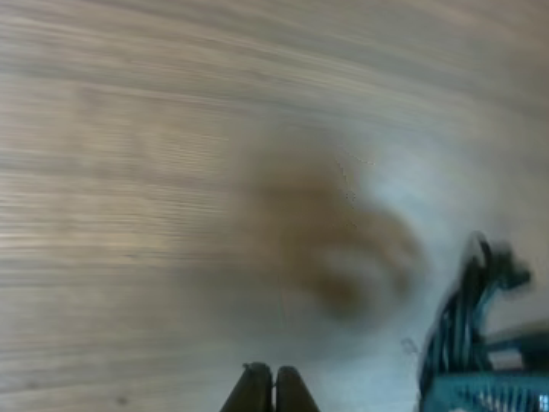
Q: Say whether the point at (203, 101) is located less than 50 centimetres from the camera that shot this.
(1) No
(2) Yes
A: 2
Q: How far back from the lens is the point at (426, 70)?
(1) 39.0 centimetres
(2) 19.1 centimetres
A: 1
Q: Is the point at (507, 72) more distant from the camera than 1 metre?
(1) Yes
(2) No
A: 2
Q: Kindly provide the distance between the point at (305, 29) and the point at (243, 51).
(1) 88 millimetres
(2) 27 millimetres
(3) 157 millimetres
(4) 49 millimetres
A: 4
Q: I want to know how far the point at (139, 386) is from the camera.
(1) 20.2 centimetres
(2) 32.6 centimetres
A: 2
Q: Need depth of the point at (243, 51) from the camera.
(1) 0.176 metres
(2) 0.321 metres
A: 2
